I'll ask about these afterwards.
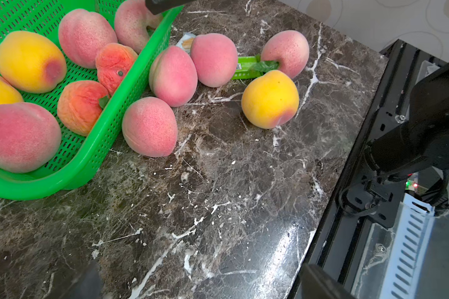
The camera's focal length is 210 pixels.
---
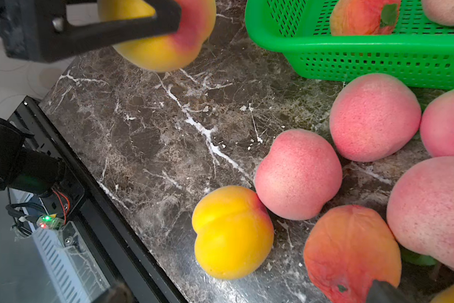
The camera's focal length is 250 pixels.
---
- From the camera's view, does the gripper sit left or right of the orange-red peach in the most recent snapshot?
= left
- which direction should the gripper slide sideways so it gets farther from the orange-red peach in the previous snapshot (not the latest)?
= right
